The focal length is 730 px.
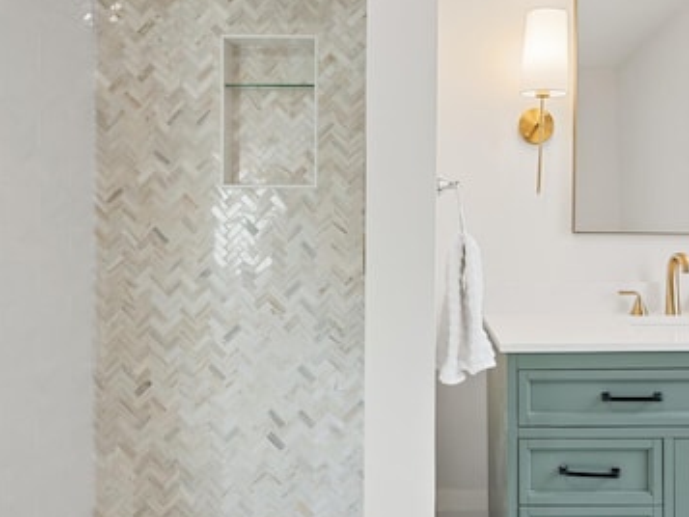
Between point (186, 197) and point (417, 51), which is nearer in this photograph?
point (417, 51)

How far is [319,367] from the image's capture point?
7.88ft

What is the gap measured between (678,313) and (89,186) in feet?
6.51

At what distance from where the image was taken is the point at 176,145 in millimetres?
2408

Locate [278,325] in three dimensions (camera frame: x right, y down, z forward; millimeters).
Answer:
(-208, 215, 2408)

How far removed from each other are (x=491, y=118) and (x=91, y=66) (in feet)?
4.35

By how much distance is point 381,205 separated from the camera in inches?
57.1

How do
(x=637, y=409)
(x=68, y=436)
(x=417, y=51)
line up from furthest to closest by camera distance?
(x=68, y=436), (x=637, y=409), (x=417, y=51)

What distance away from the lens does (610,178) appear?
2462 mm

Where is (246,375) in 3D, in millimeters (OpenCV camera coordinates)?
(-314, 378, 2423)

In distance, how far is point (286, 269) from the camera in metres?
2.40

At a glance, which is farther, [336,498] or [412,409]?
[336,498]

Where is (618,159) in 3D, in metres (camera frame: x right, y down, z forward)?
(0.95, -0.35, 2.46)

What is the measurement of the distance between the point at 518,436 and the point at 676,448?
0.41 metres

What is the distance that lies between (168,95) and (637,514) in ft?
6.13

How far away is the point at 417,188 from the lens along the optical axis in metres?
1.44

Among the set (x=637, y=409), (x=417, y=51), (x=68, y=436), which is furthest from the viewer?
(x=68, y=436)

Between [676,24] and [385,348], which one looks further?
[676,24]

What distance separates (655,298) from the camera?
2478mm

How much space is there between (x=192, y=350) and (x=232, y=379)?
0.53 ft

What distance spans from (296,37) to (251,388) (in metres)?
1.14

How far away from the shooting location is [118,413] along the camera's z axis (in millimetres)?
2472

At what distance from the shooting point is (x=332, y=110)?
7.76ft
